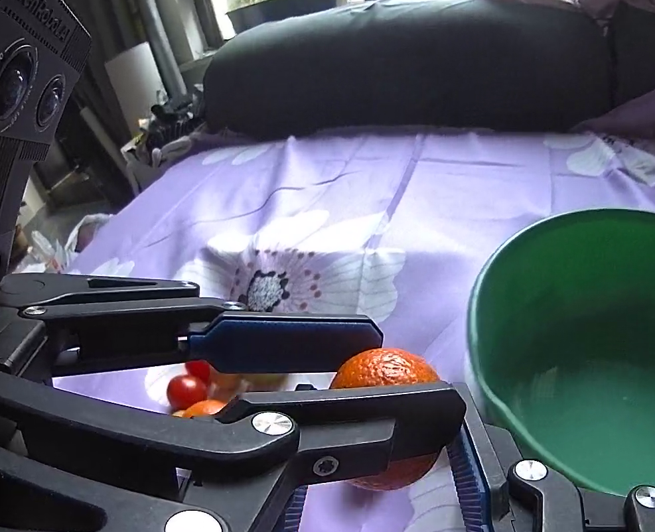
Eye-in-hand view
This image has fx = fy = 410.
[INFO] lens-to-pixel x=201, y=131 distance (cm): 80.6
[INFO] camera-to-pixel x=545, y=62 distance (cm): 48.9
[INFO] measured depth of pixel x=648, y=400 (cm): 18.7
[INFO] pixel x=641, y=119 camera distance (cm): 42.5
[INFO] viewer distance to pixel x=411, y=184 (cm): 45.6
